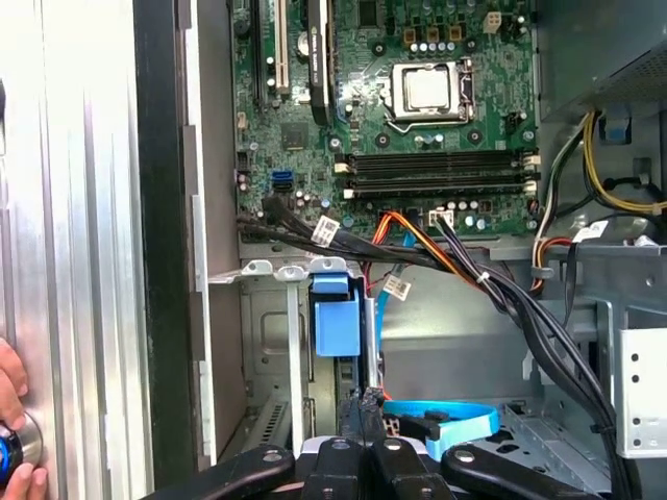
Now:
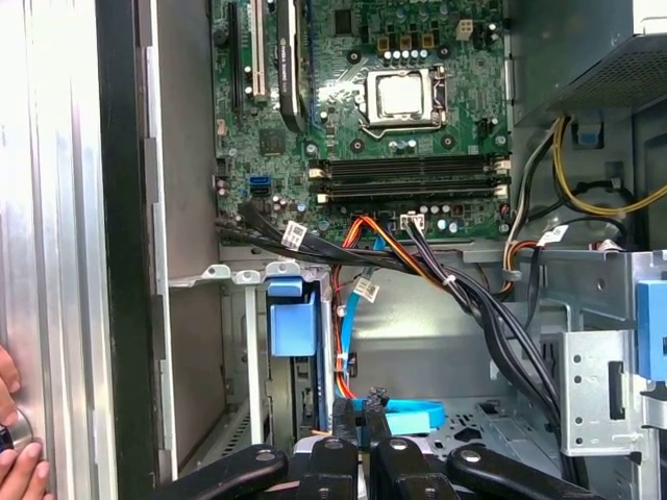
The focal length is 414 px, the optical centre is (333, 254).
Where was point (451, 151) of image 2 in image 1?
[478, 146]
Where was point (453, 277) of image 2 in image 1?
[487, 275]
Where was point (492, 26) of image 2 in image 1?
[521, 19]
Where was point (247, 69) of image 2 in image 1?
[269, 60]
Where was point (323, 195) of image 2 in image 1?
[350, 190]
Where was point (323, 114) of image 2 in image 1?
[348, 107]
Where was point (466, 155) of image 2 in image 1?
[493, 150]
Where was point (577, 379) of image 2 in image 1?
[635, 379]
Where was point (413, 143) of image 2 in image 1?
[440, 137]
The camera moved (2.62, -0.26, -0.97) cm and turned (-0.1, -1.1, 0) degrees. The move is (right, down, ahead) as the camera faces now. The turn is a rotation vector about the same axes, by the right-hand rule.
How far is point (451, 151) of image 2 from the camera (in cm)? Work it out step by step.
Match in image 1: (478, 146)
Lens distortion: small
Corrected for the turn = (478, 146) rotated by (0.1, 1.1, 0) degrees = (487, 144)
Parallax in x = 487 − 451 = 36 px
Pixels from centre = 487 − 333 = 154 px
Depth = (focal length × move right − pixels from centre × move ahead) / parallax = (414 × 2.62 − 154 × (-0.97)) / 36 = (1084.68 − (-149.38)) / 36 = 1234.06 / 36 = 34.3 cm
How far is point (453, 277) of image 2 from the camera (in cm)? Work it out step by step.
Match in image 1: (487, 275)
Lens distortion: small
Corrected for the turn = (487, 275) rotated by (0.1, 1.1, 0) degrees = (496, 274)
Parallax in x = 496 − 453 = 43 px
Pixels from centre = 496 − 333 = 163 px
Depth = (focal length × move right − pixels from centre × move ahead) / parallax = (414 × 2.62 − 163 × (-0.97)) / 43 = (1084.68 − (-158.11)) / 43 = 1242.79 / 43 = 28.9 cm
